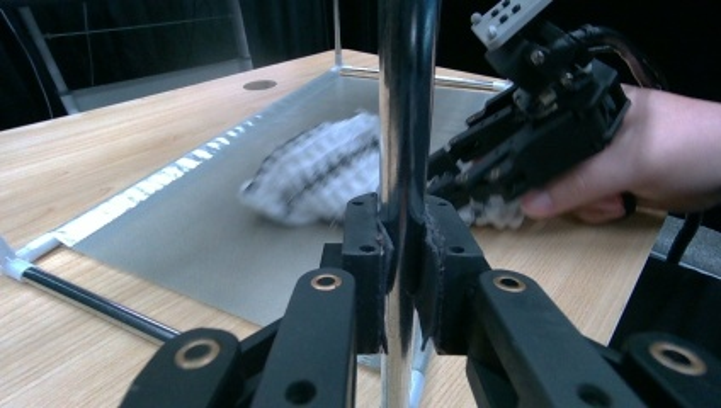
Where along the depth axis is the thin black bar at (84, 298), counting from the camera?
Close to 218 millimetres.
Where along the depth axis is the spot at (124, 245), counting from the camera?
Close to 259 millimetres.
Where along the depth axis is the spot at (84, 155), counting from the camera?
Close to 386 millimetres.
Where along the depth axis is the upright chrome pole at (408, 102), counting from the camera?
Close to 75 millimetres.
Where along the depth axis is the white knitted cloth at (315, 170), counting from the camera?
Close to 258 millimetres.
